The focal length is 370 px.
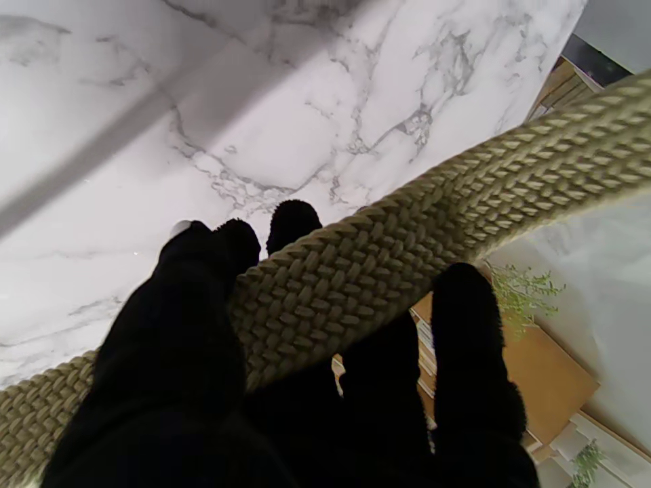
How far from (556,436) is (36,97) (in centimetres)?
75.6

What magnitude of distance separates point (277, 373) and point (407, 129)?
8.71 inches

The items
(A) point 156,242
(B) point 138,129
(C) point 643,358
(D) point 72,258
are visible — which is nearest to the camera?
(B) point 138,129

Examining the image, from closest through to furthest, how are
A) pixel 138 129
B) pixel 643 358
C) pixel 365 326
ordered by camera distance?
1. pixel 365 326
2. pixel 138 129
3. pixel 643 358

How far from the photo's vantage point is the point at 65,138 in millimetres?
115

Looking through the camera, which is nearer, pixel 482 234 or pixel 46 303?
pixel 482 234

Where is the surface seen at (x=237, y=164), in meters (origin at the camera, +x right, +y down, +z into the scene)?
(-0.043, -0.039, 0.180)

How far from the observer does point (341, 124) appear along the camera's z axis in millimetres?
214

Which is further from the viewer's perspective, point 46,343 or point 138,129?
point 46,343

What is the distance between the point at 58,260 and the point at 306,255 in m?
0.118

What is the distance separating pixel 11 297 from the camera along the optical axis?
0.489ft

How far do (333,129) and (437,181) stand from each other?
0.113m

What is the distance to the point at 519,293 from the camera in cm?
72.9

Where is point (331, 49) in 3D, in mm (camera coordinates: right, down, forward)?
(3, -84, 164)

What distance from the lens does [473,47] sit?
245mm

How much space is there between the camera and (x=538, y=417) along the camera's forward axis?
2.010 feet

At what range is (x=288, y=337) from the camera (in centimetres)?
10.1

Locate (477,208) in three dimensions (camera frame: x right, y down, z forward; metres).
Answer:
(0.044, -0.010, 0.112)

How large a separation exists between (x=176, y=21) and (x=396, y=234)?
0.303ft

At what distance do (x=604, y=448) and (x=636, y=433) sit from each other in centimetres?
5.9

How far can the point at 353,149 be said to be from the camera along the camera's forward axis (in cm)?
24.6

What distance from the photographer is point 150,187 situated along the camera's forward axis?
0.155 meters
